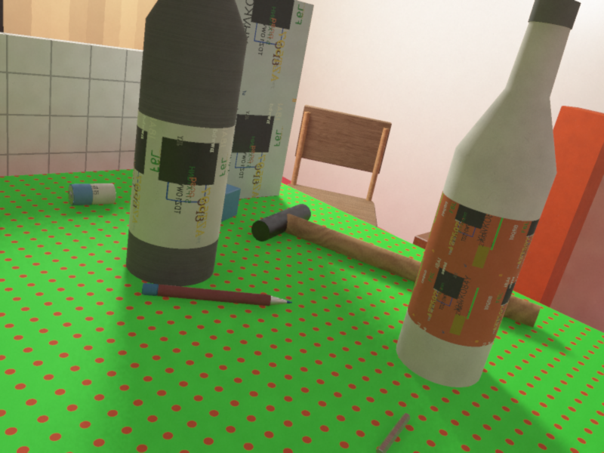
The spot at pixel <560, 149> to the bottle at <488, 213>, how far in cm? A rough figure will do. 217 cm
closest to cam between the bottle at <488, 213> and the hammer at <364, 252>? the bottle
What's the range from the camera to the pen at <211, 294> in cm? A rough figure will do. 48 cm
